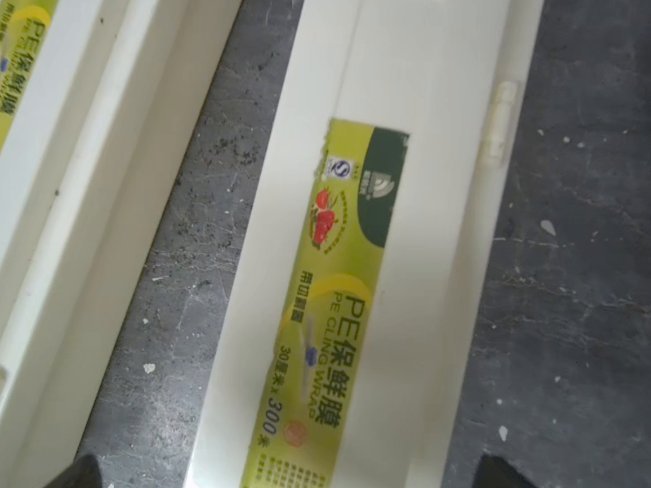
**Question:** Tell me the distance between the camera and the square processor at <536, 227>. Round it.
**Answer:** can't see any square processor

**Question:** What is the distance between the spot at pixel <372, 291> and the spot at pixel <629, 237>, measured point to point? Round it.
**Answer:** approximately 16 cm

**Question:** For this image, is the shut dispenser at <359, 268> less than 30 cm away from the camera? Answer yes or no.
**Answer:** yes

